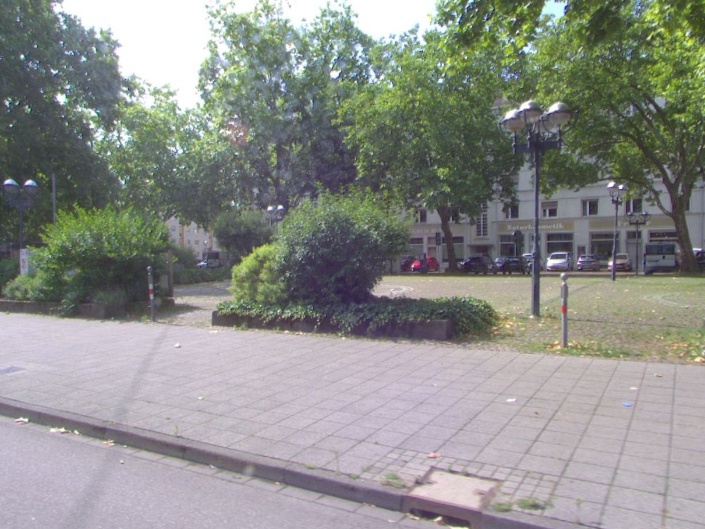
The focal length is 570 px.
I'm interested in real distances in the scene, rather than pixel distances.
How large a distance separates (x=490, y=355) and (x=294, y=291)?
13.8ft

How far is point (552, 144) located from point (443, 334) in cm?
440

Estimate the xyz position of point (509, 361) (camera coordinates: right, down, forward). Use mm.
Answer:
(2002, 1197, 7417)

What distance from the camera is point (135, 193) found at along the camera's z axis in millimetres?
54028

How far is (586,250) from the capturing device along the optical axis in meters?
57.1

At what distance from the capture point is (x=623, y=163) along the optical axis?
131ft

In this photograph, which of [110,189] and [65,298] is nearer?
[65,298]

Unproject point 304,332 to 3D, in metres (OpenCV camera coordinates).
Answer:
(-0.85, 1.14, 9.95)

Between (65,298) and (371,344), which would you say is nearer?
(371,344)

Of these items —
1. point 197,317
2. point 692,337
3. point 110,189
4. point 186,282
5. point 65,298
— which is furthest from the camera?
point 110,189

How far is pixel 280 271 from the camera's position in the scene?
10.7 m

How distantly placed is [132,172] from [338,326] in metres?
45.9

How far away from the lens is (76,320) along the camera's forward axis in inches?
481

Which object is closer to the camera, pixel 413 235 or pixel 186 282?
pixel 413 235

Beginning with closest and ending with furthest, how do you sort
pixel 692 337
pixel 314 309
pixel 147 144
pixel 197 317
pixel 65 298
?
1. pixel 692 337
2. pixel 314 309
3. pixel 197 317
4. pixel 65 298
5. pixel 147 144

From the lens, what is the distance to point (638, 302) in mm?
13939

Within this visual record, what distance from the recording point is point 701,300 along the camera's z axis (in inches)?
561

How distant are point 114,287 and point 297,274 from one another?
5769 mm

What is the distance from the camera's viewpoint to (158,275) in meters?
14.4

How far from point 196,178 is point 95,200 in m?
12.3

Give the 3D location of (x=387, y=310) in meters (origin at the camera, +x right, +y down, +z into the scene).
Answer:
(0.56, 0.71, 9.25)

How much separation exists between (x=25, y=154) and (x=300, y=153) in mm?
22252

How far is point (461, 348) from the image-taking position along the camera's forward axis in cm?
823
